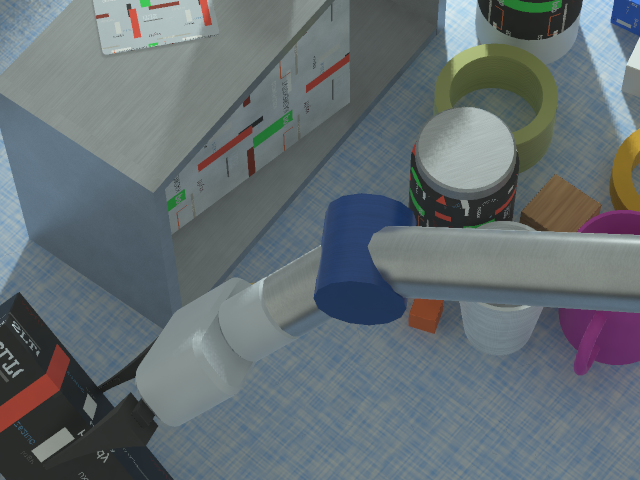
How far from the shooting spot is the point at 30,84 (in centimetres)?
156.6

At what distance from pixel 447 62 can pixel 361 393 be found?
0.948 feet

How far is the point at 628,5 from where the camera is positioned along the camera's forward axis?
1823mm

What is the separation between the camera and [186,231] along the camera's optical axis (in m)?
1.75

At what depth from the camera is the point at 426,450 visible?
5.465ft

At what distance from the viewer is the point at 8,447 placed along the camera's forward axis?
5.008ft

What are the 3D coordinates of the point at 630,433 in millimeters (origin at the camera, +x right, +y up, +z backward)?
(238, -148, -1670)

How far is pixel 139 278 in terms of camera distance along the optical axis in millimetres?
1667

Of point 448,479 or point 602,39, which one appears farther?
point 602,39

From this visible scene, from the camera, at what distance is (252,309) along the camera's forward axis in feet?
4.73

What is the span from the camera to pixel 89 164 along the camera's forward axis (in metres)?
1.56

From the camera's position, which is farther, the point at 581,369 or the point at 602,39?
the point at 602,39

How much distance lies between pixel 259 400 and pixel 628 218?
0.32 m

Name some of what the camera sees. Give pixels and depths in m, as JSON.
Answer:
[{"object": "jar", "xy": [463, 170], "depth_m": 1.624}]

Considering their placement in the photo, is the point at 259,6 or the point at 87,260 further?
the point at 87,260

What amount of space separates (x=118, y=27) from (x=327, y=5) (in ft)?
0.51

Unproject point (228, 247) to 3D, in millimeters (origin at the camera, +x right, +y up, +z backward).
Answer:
(-73, -6, -1741)

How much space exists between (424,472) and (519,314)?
0.472 ft
